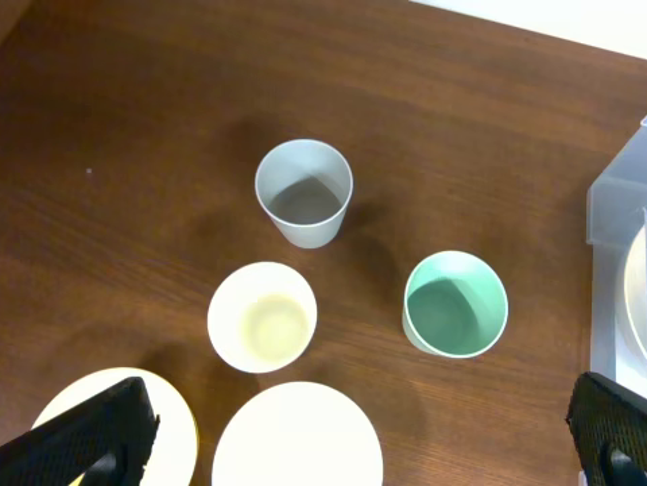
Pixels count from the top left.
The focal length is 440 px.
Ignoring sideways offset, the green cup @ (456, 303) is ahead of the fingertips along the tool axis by 0.26 metres.
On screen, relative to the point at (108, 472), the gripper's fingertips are higher.
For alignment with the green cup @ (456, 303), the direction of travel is right.
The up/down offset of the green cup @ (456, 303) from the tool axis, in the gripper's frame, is 0.15 metres down.
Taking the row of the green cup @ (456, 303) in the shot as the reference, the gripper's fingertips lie below it.
